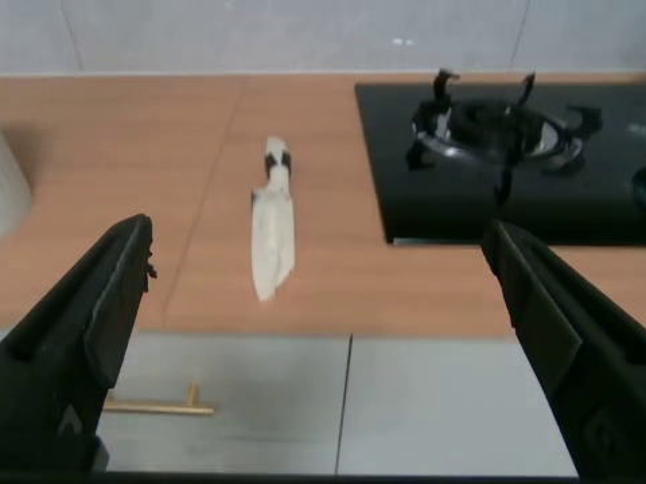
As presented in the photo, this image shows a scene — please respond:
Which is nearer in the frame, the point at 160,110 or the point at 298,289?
the point at 298,289

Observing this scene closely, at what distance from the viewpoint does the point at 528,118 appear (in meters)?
0.616

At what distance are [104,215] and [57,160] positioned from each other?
157 millimetres

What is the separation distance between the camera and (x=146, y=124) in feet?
2.015

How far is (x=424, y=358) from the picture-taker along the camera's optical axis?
376 mm

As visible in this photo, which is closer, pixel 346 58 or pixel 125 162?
pixel 125 162

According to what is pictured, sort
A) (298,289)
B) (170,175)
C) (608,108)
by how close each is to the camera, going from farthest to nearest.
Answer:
(608,108)
(170,175)
(298,289)

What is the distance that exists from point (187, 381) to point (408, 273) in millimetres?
242

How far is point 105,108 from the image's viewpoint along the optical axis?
2.147 feet

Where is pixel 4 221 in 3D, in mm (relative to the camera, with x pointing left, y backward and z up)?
(322, -418, 21)

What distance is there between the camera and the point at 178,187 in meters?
0.489

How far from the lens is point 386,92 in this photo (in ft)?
2.352

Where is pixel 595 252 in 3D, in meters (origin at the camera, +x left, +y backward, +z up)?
(-0.252, -0.428, -0.009)

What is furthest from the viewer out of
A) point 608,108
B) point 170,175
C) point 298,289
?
point 608,108

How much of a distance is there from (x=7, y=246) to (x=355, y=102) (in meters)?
0.512

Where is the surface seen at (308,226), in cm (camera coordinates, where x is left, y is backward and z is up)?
(1.5, -44.3, 1.6)

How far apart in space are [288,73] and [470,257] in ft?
1.731

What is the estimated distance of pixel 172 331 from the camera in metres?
0.365

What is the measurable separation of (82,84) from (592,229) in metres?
0.780

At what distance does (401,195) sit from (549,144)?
0.792 ft

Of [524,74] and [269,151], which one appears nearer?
[269,151]

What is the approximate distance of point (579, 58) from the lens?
0.878m

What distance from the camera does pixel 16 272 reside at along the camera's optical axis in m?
0.377
